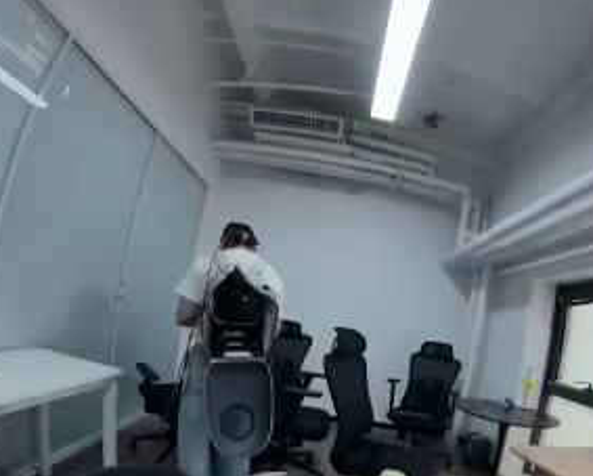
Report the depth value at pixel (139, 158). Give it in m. 2.68 meters
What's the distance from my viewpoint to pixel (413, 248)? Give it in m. 3.72 meters
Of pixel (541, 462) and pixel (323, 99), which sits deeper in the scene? Pixel (323, 99)
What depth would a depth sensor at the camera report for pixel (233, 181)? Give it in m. 4.14 meters
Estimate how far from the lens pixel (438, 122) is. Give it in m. 2.83 meters
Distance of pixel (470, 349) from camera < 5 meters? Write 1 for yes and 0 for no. 1
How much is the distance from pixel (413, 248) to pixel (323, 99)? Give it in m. 2.05 meters
